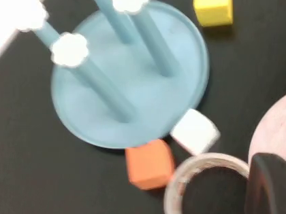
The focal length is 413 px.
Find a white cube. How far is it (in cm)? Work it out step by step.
Location: (194, 132)
Endpoints: (180, 119), (211, 146)
Size in the image = sqrt((211 - 180)^2 + (146 - 119)^2) = 41 px
Real size ≈ 3.9 cm
Depth = focal length * real size / size in the image = 413 * 3.9 / 41 = 39.3 cm
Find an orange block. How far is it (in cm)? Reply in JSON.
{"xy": [149, 164], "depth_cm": 39.0}
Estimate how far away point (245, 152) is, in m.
0.396
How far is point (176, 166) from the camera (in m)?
0.410
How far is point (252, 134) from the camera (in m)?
0.403
